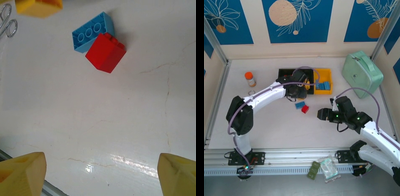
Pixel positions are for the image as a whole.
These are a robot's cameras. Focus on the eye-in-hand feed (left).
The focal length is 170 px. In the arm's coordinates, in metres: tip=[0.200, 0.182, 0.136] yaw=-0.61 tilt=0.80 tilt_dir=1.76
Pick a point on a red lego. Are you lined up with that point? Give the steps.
Red lego: at (105, 53)
Spot straight below the gripper: (165, 135)
Offset right in the picture: about -0.062 m
Offset up in the picture: about 0.102 m
Picture right, in the arm's axes = (cos(yaw), sin(yaw)) = (cos(-0.61), sin(-0.61)) = (0.820, -0.573)
Picture up, in the arm's axes = (-sin(yaw), cos(yaw)) = (0.573, 0.820)
Move = offset right * picture right + offset up * picture up = -0.062 * (0.820, -0.573) + 0.102 * (0.573, 0.820) = (0.008, 0.119) m
New position = tip + move = (0.200, 0.182) + (0.008, 0.119) = (0.208, 0.301) m
Distance to move = sqrt(0.008^2 + 0.119^2) = 0.119 m
Lined up (within 0.02 m)? 0.119 >= 0.02, so no
